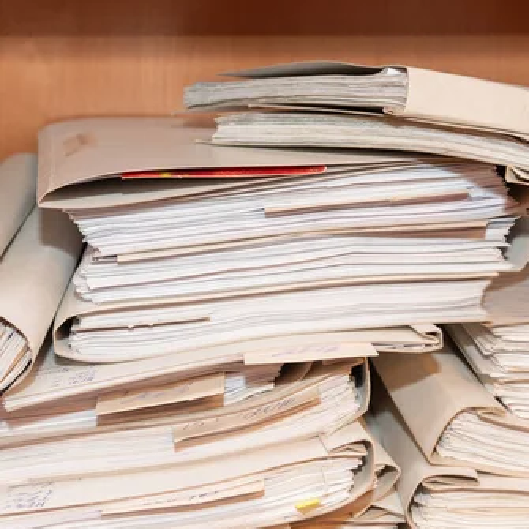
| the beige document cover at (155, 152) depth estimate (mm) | 835 |
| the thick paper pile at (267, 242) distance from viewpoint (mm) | 814 |
